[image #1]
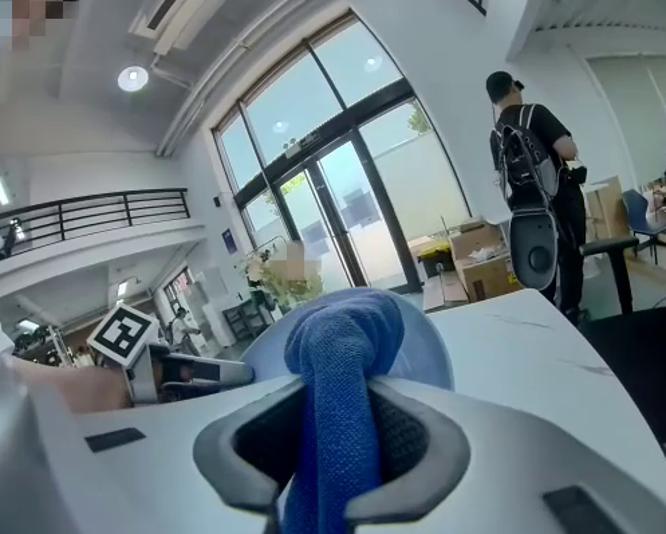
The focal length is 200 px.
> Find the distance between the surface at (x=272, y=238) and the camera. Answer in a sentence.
The surface at (x=272, y=238) has a depth from the camera of 11.5 ft.
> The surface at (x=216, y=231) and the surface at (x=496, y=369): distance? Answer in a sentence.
From the surface at (x=216, y=231) to the surface at (x=496, y=369) it is 14.5 ft.
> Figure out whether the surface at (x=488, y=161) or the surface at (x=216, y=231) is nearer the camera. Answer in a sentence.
Of the surface at (x=216, y=231) and the surface at (x=488, y=161), nearest the camera position is the surface at (x=488, y=161).
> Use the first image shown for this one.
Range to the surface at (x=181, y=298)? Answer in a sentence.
The surface at (x=181, y=298) has a depth from the camera of 15.2 ft.
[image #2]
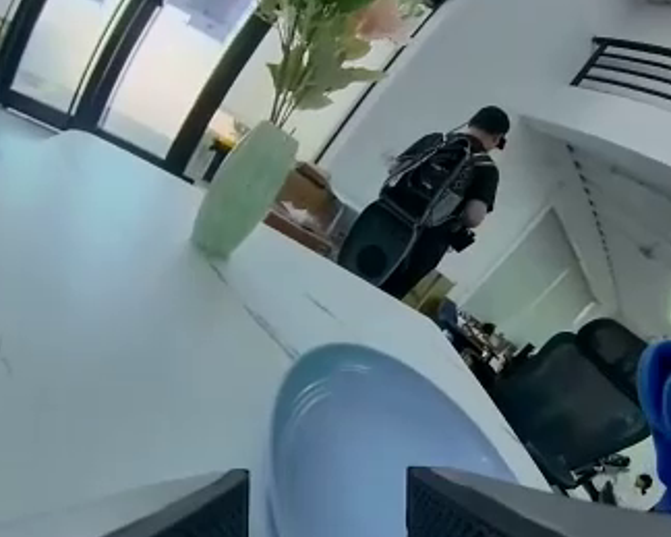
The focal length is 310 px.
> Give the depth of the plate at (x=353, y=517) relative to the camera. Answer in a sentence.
The plate at (x=353, y=517) has a depth from the camera of 0.5 ft.
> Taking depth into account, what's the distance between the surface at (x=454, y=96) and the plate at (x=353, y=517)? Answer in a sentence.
In the real scene, the surface at (x=454, y=96) and the plate at (x=353, y=517) are separated by 9.5 ft, point to point.
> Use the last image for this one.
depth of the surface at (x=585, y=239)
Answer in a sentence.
Measured from the camera, the surface at (x=585, y=239) is 12.0 ft away.
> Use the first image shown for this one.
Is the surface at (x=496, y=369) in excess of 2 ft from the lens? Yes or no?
no
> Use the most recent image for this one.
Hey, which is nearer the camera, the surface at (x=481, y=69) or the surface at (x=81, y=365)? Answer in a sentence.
The nearer to the camera, of the surface at (x=481, y=69) and the surface at (x=81, y=365), is the surface at (x=81, y=365).
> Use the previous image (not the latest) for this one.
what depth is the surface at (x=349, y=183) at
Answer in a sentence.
The image puts the surface at (x=349, y=183) at a depth of 9.1 ft.
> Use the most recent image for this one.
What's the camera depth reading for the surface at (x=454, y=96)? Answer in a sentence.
The distance from the camera to the surface at (x=454, y=96) is 7.8 ft.
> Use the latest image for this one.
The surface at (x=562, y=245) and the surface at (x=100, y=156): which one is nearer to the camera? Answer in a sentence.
In the depth comparison of the surface at (x=562, y=245) and the surface at (x=100, y=156), the closer one is the surface at (x=100, y=156).
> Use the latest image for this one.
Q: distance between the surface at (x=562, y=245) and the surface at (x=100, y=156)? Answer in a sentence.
The distance of the surface at (x=562, y=245) from the surface at (x=100, y=156) is about 15.9 ft.
